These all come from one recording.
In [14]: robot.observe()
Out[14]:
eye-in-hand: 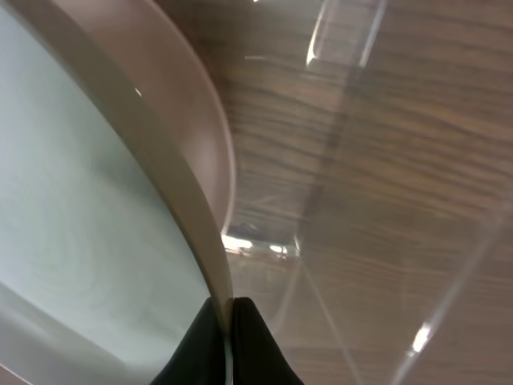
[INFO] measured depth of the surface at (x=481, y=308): 0.236 m
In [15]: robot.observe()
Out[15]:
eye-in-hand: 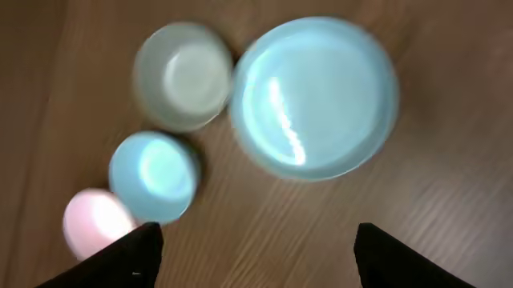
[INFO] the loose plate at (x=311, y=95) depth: 0.316 m
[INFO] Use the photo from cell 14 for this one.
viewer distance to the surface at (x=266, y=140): 0.174 m
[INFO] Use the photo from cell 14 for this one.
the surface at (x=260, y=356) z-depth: 0.063 m
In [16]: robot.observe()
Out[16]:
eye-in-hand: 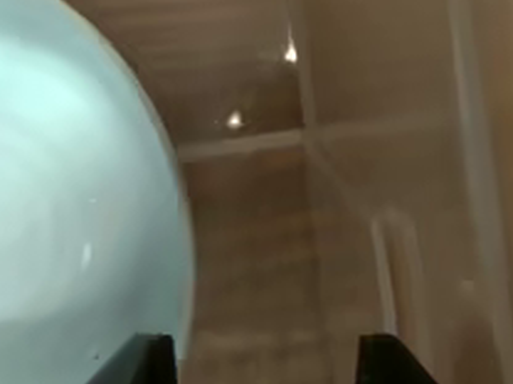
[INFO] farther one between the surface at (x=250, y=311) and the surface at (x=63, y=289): the surface at (x=250, y=311)
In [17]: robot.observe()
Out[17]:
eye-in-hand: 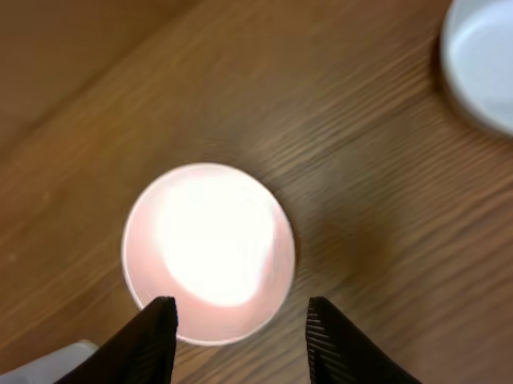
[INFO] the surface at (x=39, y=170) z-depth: 0.312 m
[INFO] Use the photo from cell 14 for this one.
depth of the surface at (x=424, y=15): 0.154 m
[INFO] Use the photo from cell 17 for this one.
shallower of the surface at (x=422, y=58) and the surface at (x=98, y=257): the surface at (x=422, y=58)
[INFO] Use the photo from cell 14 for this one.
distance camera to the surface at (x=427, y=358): 0.256 m
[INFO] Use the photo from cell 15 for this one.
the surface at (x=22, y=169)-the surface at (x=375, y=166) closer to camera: the surface at (x=375, y=166)
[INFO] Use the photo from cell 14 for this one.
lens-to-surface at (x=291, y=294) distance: 0.222 m
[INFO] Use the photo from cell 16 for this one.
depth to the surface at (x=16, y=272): 0.179 m
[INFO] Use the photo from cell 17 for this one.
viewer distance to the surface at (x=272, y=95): 0.277 m
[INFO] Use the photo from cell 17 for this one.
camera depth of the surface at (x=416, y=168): 0.256 m
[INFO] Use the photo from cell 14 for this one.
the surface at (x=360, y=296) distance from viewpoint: 0.226 m
